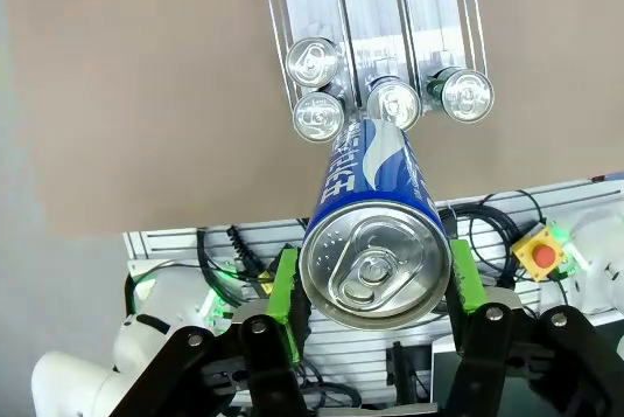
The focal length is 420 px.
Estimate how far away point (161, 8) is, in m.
0.52
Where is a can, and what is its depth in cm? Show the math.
Pixel: (394, 103)
Edges: (370, 92), (420, 110)
Apparent size = sqrt((420 - 370)^2 + (110 - 92)^2) = 53 px
Actual size: about 5.2 cm
Depth = focal length * actual size / apparent size = 420 * 5.2 / 53 = 41.2 cm
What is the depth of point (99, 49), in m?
0.54
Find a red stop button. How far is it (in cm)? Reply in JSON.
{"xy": [545, 255], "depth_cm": 62.9}
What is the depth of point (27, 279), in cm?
174.7
